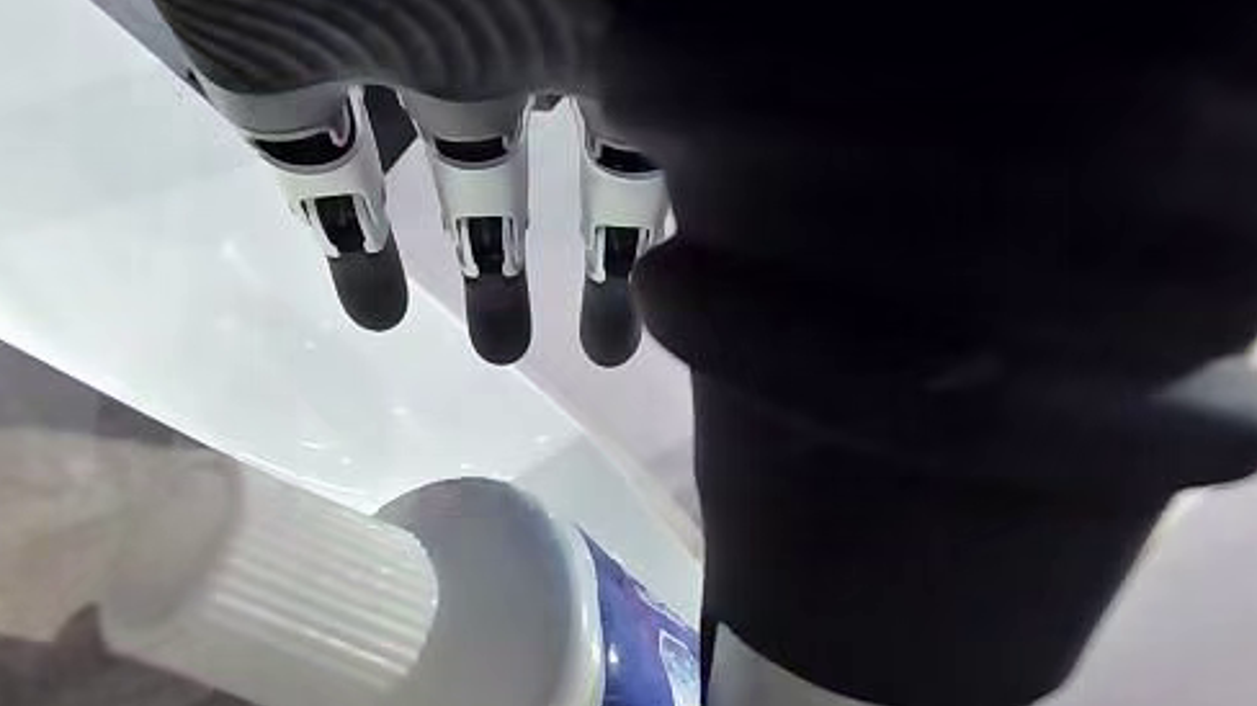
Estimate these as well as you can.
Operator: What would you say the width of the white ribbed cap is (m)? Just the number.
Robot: 0.017
